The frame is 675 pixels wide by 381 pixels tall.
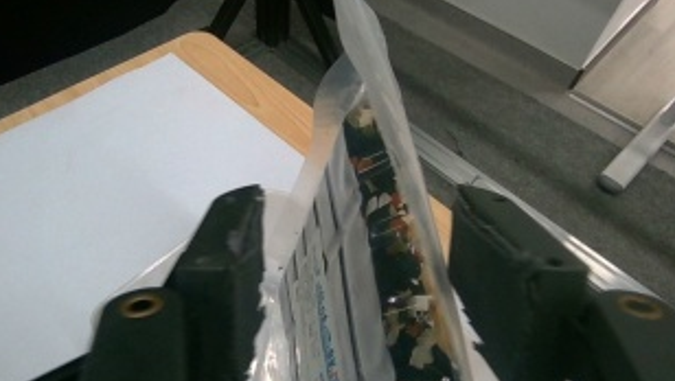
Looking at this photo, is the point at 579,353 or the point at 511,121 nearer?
the point at 579,353

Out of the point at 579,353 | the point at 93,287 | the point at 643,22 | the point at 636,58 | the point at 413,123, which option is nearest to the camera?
the point at 579,353

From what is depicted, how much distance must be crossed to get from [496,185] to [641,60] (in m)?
0.883

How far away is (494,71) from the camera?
158.9 cm

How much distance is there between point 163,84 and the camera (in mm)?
461

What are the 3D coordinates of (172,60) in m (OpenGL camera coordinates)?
(-0.171, 0.135, -0.486)

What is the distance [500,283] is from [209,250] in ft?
0.157

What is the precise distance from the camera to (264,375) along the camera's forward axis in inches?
11.70

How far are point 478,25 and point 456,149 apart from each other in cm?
57.4

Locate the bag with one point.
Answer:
(369, 263)

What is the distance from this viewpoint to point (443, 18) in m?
1.737

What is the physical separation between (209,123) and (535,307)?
0.399 m

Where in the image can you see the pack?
[336,373]

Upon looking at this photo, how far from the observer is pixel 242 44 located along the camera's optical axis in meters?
1.579

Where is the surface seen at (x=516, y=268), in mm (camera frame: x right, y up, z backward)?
(27, -12, -74)

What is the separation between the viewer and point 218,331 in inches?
2.88

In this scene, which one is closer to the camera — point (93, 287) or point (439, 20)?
point (93, 287)

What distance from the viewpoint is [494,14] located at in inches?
63.85

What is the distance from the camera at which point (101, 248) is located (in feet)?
1.132
